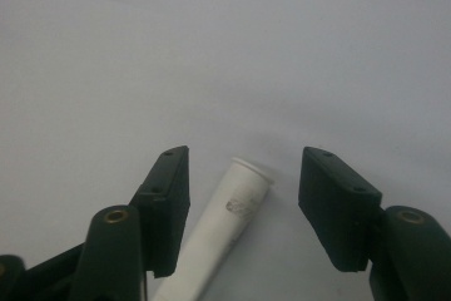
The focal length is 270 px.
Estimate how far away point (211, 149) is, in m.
0.171
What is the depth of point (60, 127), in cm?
19.8
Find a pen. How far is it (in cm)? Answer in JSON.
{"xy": [219, 231], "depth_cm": 13.2}
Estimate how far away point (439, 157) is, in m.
0.145
